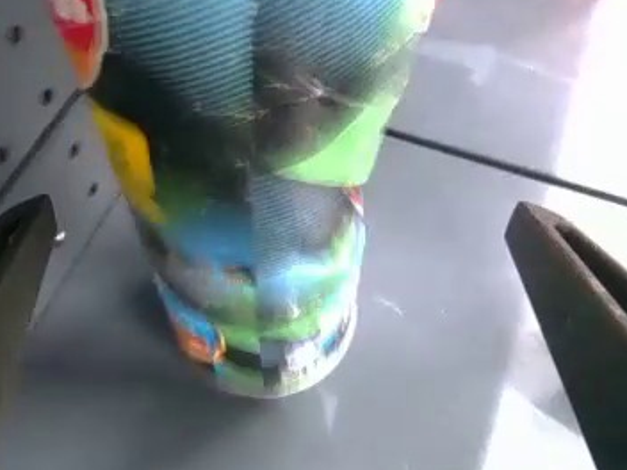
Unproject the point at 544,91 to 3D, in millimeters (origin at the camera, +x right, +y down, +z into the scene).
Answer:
(97, -61, 264)

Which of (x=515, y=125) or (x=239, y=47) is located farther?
(x=515, y=125)

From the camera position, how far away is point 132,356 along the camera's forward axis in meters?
0.187

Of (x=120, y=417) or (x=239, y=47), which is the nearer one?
(x=239, y=47)

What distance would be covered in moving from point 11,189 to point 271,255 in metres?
0.086

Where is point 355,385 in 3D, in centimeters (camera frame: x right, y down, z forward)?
(1.3, 4.8, 18.9)

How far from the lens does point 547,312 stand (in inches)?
4.73

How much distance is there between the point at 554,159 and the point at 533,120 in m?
0.021

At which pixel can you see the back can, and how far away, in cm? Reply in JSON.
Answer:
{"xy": [253, 191], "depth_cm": 9.3}

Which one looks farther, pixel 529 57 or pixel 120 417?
pixel 529 57

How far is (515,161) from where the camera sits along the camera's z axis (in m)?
0.243

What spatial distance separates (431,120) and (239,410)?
0.144 metres

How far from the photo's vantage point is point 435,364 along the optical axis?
195 mm

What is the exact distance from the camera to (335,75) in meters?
0.079

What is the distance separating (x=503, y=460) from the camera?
0.180 m

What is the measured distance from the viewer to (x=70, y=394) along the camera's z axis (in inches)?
7.01

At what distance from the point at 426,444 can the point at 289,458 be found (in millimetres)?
42

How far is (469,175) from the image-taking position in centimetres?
23.7
